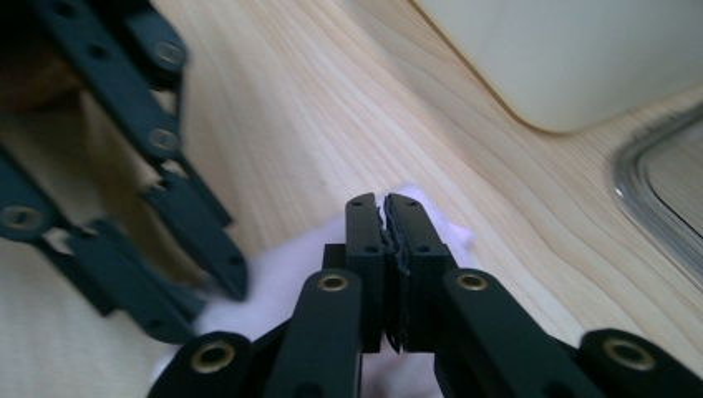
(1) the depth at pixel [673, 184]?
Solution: 16.6 cm, roughly.
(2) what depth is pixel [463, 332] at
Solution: About 5.9 cm.
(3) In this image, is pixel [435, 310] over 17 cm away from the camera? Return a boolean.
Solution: False
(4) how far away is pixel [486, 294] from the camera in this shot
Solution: I'd say 6.4 cm.
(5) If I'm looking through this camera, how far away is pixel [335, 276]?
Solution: Depth: 6.9 cm.
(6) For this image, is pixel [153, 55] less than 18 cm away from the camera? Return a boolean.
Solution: True
